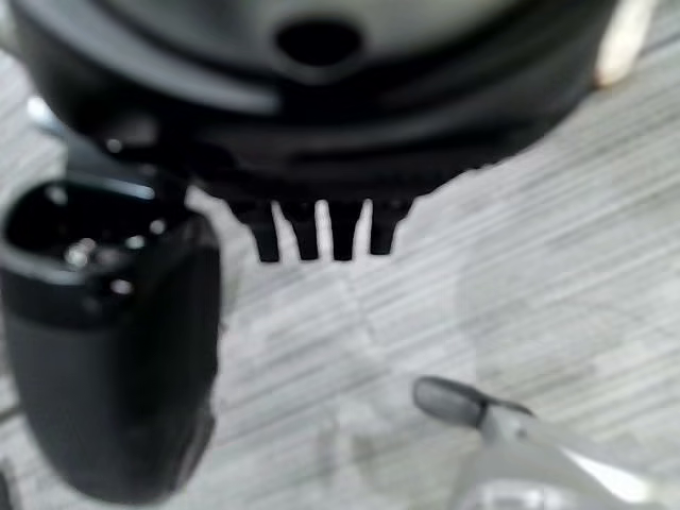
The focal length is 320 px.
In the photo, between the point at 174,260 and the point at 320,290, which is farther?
the point at 320,290

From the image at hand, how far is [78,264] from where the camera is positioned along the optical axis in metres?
0.070

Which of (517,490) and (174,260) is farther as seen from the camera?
(517,490)

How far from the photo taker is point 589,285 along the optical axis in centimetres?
52.8

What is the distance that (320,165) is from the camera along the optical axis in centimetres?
6.4

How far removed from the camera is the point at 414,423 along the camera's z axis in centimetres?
58.0

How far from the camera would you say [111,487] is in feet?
0.351

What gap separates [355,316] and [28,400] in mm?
565

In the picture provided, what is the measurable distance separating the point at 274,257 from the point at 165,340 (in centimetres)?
7.0

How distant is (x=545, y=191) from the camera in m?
0.562

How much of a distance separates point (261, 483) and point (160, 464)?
66.2cm

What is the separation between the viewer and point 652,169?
1.706 ft

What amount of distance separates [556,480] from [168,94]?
0.841ft

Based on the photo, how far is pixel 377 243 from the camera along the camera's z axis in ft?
0.507

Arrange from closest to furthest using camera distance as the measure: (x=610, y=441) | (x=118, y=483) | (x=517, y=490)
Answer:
(x=118, y=483) < (x=517, y=490) < (x=610, y=441)

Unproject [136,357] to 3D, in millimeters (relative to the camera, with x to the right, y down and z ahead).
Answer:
(-54, 24, 85)

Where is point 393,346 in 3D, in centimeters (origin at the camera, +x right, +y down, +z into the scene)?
(10.3, 15.4, 60.7)

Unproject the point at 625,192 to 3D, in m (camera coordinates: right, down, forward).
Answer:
(0.472, -0.121, 0.528)

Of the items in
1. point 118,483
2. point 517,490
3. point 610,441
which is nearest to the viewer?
point 118,483

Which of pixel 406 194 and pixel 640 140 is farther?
pixel 640 140

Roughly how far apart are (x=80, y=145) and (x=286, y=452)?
2.313ft

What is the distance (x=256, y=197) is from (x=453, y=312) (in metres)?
0.565

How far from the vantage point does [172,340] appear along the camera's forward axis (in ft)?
0.303
